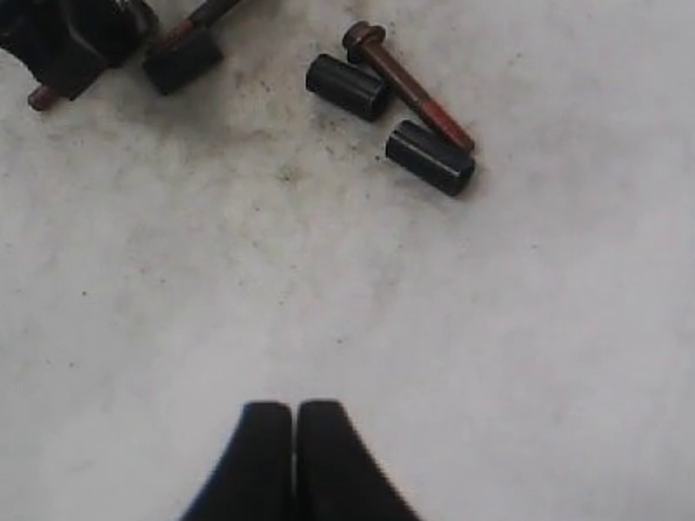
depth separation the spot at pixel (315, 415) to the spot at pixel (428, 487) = 21.1 centimetres
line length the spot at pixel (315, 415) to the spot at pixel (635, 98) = 27.7 centimetres
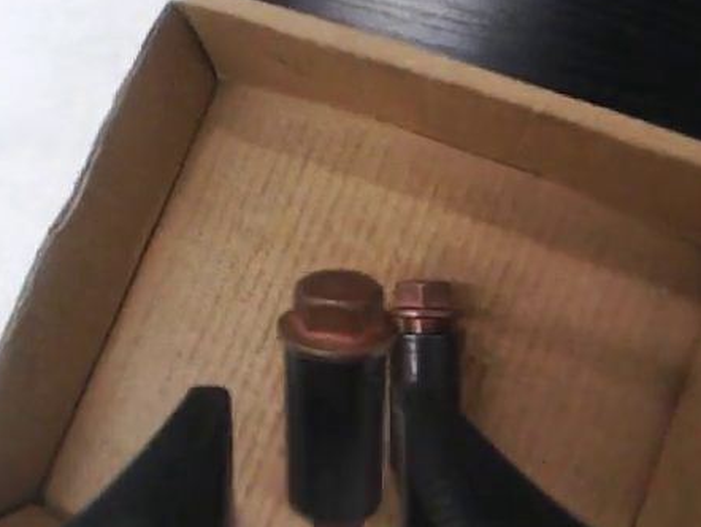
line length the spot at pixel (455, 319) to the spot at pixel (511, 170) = 4.4 centimetres
